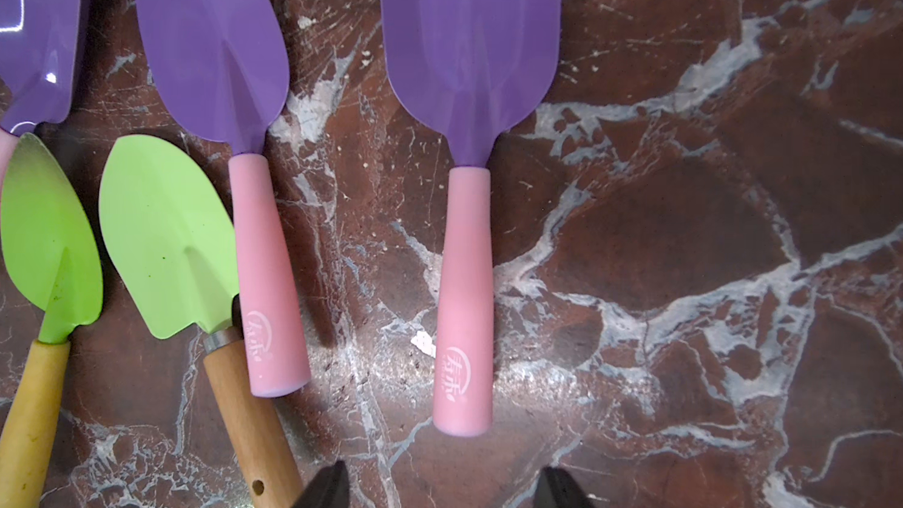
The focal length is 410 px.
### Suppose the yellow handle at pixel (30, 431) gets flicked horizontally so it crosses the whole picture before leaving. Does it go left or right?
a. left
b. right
b

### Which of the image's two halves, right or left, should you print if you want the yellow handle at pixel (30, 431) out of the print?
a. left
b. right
b

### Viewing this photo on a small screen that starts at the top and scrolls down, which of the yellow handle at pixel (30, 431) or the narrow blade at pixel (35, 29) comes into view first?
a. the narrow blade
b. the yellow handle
a

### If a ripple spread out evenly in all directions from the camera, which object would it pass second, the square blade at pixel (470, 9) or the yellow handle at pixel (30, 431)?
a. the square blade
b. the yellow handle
b

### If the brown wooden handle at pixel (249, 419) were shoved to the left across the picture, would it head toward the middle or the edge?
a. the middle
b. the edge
b

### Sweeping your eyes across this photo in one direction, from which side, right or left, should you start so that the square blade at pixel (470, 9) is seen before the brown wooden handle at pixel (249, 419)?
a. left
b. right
b

